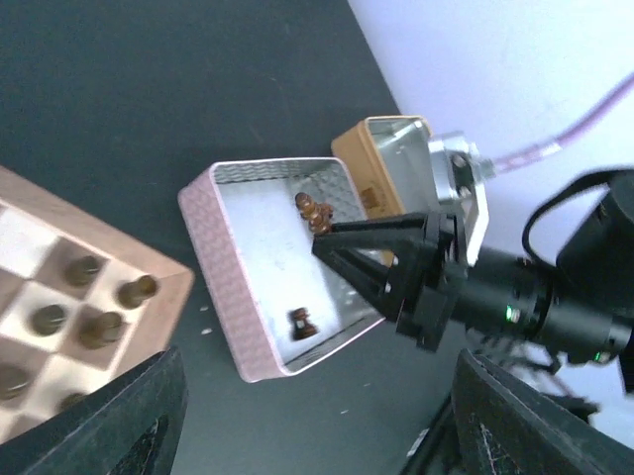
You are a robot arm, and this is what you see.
**Question:** How far ahead, along the approach direction, is the board at (47, 233) from the gripper fingers?
**Answer:** about 128 mm

**Question:** gripper has to go left to reach the board at (47, 233)?
**Answer:** yep

